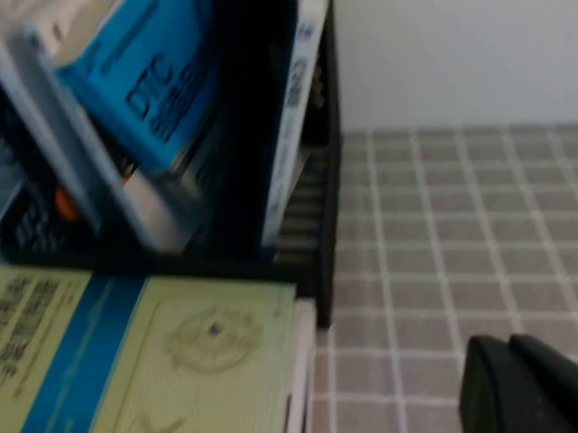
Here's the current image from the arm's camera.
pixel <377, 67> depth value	56.6 cm.
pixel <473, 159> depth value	58.3 cm.
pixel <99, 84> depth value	35.3 cm.
